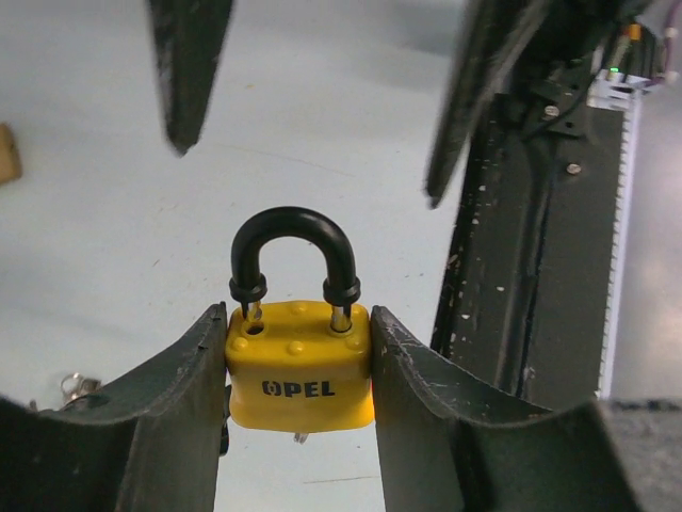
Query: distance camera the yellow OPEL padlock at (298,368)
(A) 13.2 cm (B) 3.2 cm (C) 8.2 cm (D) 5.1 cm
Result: A
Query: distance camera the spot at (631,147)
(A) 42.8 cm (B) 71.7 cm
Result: A
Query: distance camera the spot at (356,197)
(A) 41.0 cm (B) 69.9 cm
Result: A
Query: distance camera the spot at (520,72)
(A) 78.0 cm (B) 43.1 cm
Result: B
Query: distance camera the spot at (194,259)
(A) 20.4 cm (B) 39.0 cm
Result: B
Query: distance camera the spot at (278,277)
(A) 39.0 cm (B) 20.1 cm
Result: A
